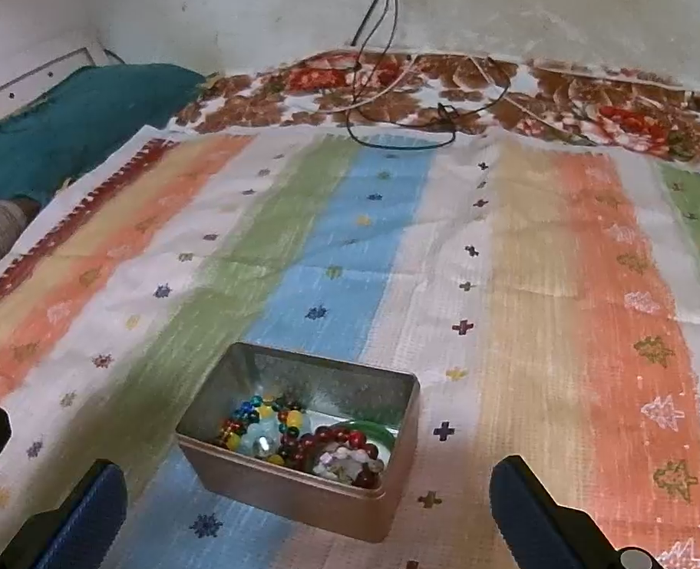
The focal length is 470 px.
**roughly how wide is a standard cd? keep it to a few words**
about 12 cm across

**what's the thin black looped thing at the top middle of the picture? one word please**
cable

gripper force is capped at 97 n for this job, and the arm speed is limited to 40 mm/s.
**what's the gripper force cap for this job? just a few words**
97 n

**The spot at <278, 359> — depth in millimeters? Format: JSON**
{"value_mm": 337}

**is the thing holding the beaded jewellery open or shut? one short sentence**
it's open, with no lid on.

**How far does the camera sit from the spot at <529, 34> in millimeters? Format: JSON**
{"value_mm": 893}

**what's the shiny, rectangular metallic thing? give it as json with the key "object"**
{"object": "tin"}

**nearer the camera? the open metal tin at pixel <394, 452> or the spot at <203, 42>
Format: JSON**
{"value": "open metal tin at pixel <394, 452>"}

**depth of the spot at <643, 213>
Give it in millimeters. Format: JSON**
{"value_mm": 565}

